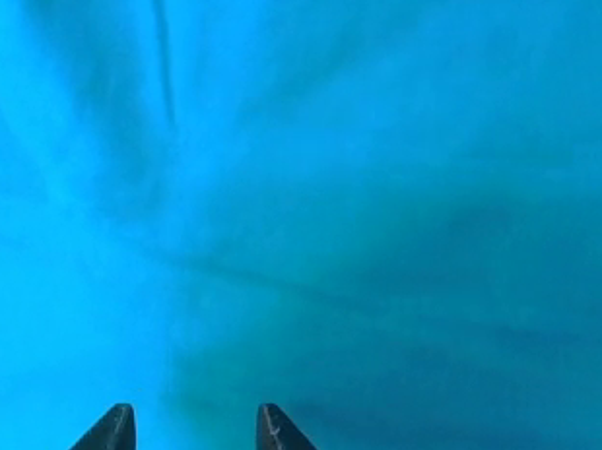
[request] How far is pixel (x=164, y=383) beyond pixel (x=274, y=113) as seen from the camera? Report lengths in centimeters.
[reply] About 3.2 cm.
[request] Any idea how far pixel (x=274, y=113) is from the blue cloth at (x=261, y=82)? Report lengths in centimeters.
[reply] 0.6 cm
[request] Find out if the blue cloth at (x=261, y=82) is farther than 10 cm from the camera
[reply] Yes
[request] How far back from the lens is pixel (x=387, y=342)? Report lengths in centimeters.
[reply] Depth: 14.5 cm.
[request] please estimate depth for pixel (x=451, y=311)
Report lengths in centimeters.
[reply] I'd say 13.9 cm.
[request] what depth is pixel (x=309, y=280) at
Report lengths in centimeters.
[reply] Close to 14.6 cm.
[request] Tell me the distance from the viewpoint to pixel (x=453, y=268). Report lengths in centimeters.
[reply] Roughly 13.6 cm.
